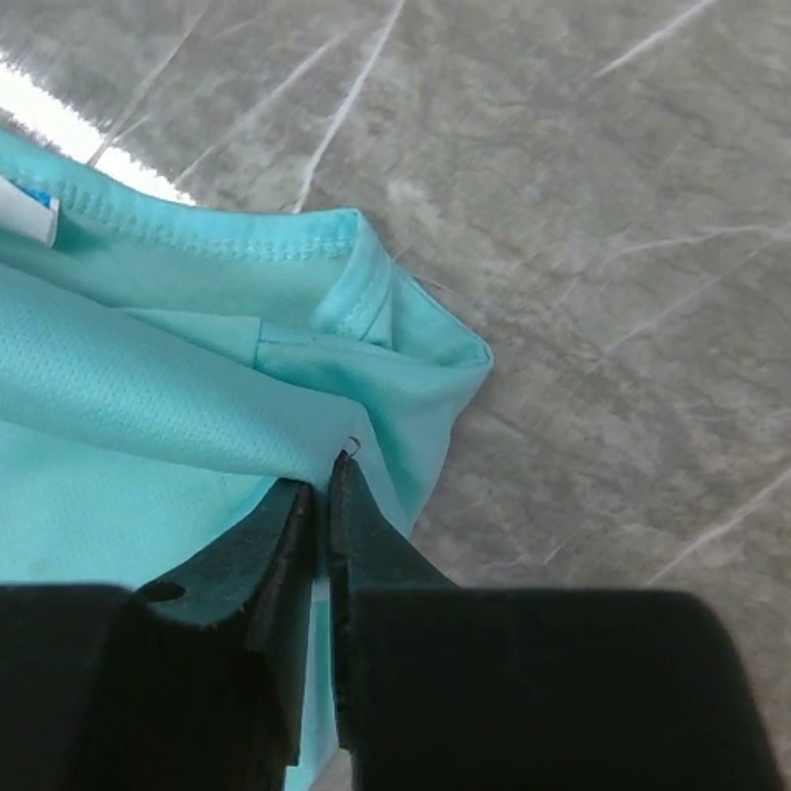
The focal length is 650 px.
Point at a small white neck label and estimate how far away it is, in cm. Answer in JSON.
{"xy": [28, 213], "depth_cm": 17.1}
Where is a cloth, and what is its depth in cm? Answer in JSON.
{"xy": [32, 412], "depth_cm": 13.3}
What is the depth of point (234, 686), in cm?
5.3
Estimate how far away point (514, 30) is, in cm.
18.7
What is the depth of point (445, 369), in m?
0.183
